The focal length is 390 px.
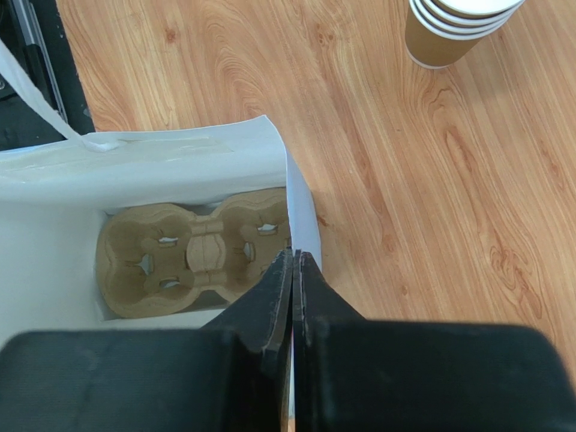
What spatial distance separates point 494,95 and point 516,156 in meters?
0.07

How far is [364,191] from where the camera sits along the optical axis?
15.76 inches

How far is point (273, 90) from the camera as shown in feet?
1.36

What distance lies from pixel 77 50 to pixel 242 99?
8.01 inches

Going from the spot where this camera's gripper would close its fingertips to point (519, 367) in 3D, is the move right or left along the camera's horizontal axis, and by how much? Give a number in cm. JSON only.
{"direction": "right", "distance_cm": 1.8}

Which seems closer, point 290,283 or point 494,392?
point 494,392

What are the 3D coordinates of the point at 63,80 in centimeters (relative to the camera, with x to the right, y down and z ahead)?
(-26.0, -15.7, 44.7)

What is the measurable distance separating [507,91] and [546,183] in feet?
0.33

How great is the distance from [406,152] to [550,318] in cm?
21.7

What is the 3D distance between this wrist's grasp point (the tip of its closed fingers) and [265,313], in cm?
6.4

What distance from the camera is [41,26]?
17.81 inches

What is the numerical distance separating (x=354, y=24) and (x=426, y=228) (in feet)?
0.75

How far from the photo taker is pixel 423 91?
398 millimetres

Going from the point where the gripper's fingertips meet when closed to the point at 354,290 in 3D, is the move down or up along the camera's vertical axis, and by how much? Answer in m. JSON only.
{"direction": "down", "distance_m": 0.060}

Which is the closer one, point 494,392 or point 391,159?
point 494,392

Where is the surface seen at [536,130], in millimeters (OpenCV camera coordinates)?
(251, -86, 384)

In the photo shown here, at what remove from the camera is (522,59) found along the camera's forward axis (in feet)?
1.27

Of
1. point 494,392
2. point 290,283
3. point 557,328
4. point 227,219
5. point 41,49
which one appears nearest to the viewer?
point 494,392

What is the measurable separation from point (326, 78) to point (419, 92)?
0.10 metres

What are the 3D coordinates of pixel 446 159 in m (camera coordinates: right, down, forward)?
(0.163, -0.058, 0.393)

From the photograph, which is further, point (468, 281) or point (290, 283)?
point (468, 281)

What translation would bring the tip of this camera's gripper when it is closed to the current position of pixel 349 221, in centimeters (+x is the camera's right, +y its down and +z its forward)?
(6.3, -1.1, 25.1)

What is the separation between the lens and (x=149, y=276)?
382mm

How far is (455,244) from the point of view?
0.39 metres

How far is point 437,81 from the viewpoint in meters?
0.40

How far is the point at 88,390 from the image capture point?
1.24 inches

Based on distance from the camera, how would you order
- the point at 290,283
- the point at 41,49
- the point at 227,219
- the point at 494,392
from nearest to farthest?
the point at 494,392, the point at 290,283, the point at 227,219, the point at 41,49
